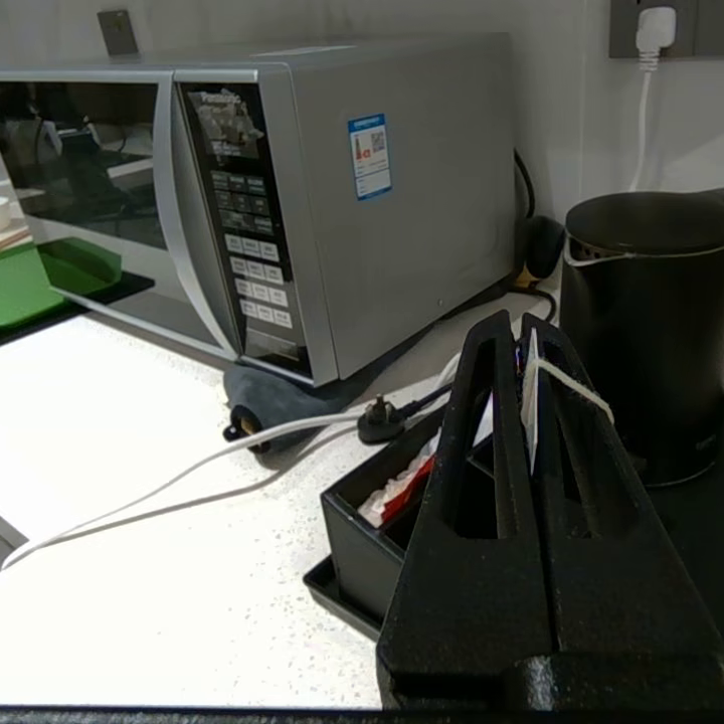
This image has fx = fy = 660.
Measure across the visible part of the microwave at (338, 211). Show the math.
True size ≈ 56.0 cm
Opposite edges: (29, 225), (514, 204)
Size in the image = √((514 − 29)² + (225 − 204)²) = 485 px
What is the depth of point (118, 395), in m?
0.644
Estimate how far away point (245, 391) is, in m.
0.553
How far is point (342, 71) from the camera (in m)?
0.498
